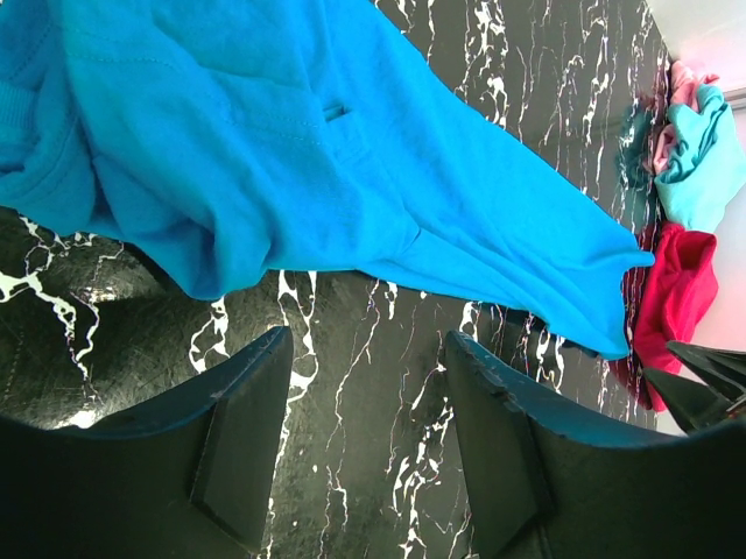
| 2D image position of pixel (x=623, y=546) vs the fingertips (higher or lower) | lower |
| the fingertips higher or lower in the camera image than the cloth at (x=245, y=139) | lower |
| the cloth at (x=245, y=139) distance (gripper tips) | 3.9 inches |
